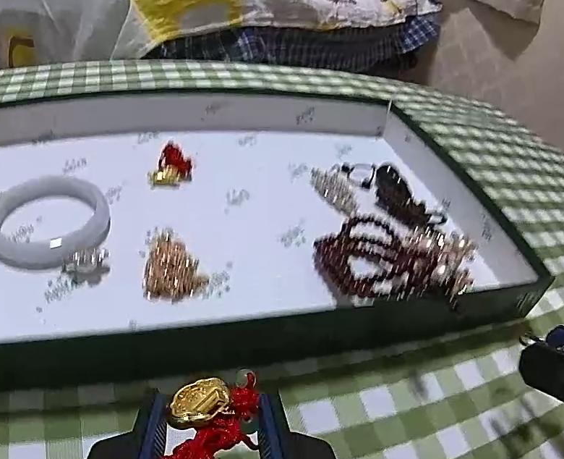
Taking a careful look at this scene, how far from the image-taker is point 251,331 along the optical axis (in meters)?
0.160

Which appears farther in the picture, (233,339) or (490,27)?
(490,27)

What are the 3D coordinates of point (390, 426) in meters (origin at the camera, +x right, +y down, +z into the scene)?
(0.048, 0.081, 0.172)

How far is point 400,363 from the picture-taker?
0.200 m

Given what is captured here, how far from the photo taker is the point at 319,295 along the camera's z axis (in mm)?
221

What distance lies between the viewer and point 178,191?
0.863 feet

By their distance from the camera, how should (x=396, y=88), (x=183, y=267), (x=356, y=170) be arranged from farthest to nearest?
(x=396, y=88)
(x=356, y=170)
(x=183, y=267)

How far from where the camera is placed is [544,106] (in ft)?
4.925

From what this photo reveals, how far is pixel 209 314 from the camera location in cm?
19.7

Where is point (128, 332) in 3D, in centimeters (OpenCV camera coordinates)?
(-5.1, 3.4, 13.9)

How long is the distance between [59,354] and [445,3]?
1821 mm

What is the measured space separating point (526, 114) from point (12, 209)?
1.814 meters

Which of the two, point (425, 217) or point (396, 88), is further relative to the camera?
point (396, 88)

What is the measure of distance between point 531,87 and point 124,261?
1770 mm

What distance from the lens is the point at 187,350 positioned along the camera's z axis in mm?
157

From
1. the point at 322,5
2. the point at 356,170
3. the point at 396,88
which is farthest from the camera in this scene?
the point at 322,5

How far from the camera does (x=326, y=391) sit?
0.589 ft

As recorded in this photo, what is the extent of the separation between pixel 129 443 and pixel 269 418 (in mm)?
34

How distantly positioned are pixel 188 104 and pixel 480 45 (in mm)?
1617

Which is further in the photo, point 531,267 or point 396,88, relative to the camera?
point 396,88

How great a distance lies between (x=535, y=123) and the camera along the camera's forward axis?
1554 millimetres

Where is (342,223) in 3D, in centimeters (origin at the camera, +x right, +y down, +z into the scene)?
(3.7, -0.4, 27.2)

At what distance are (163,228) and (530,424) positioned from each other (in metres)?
0.221
